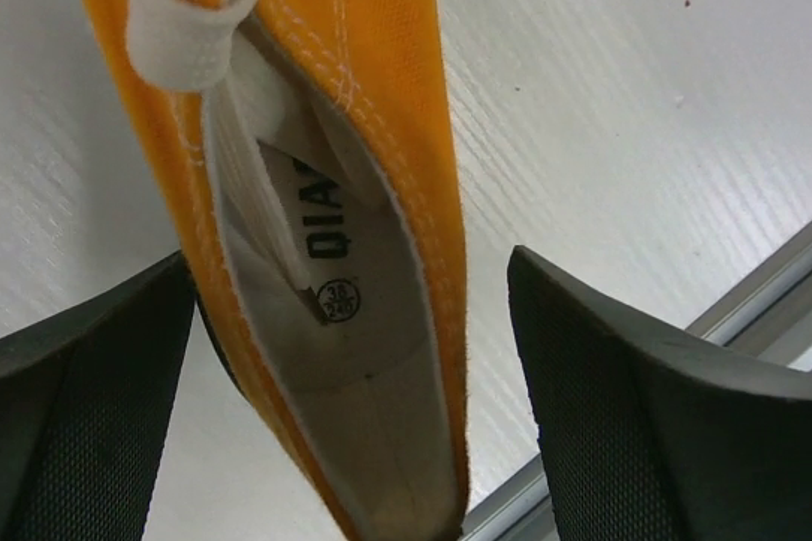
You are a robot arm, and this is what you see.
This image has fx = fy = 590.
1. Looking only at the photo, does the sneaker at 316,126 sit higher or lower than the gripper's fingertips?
higher
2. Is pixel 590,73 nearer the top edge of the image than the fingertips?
yes
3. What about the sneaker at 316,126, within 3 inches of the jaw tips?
yes
